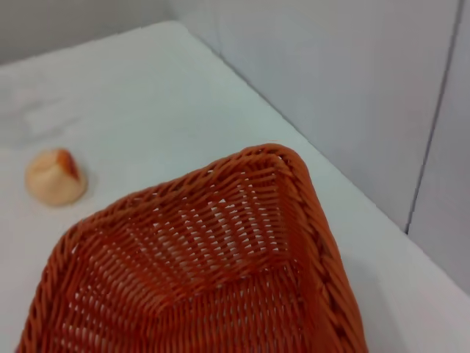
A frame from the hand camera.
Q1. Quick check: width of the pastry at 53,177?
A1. 5.2 centimetres

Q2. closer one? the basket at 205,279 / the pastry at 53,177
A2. the basket

